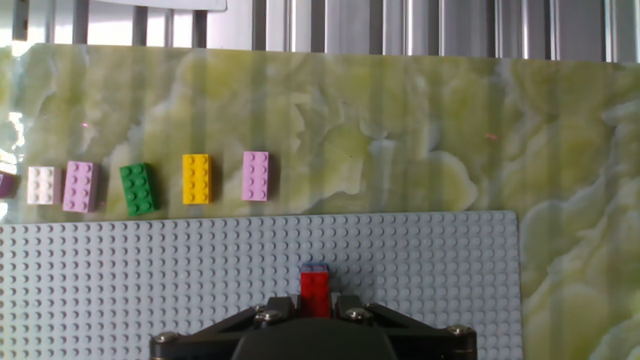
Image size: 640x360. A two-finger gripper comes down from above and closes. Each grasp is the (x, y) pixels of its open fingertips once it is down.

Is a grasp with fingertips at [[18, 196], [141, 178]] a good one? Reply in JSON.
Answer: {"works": false, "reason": "blocked"}

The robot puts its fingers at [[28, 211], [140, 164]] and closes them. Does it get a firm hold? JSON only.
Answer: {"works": false, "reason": "blocked"}

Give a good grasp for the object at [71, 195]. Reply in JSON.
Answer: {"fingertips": [[80, 222], [86, 154]]}

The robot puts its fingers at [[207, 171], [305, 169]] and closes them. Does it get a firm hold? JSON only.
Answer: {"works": false, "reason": "blocked"}

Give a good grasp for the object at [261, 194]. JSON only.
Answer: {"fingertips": [[227, 175], [285, 176]]}

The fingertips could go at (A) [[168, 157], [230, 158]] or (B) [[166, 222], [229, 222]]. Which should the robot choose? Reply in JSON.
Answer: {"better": "A", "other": "misses"}

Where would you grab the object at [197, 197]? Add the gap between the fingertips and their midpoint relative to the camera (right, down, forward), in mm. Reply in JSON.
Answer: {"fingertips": [[168, 174], [227, 181]], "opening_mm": 38, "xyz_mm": [-81, 1, 294]}

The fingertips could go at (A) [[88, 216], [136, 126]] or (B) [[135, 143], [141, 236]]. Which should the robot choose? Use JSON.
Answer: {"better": "B", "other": "slips"}

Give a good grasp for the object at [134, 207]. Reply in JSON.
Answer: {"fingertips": [[110, 196], [171, 182]]}

